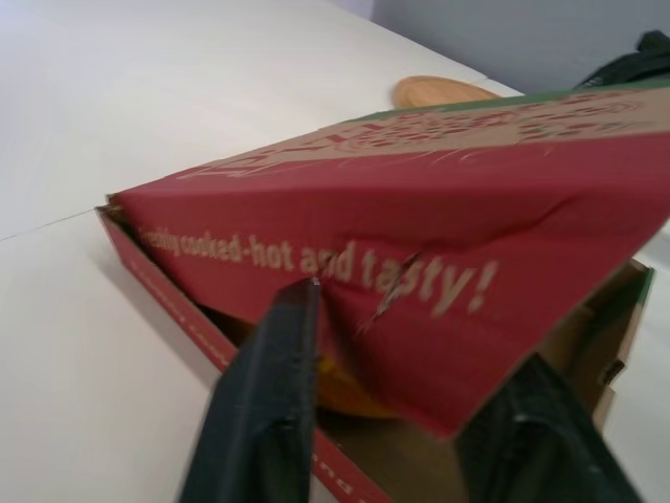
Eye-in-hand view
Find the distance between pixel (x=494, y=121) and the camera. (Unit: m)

0.124 m

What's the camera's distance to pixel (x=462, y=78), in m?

0.633 m

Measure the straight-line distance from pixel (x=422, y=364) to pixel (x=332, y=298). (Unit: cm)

2.8 cm

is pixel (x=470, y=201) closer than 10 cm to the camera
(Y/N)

Y

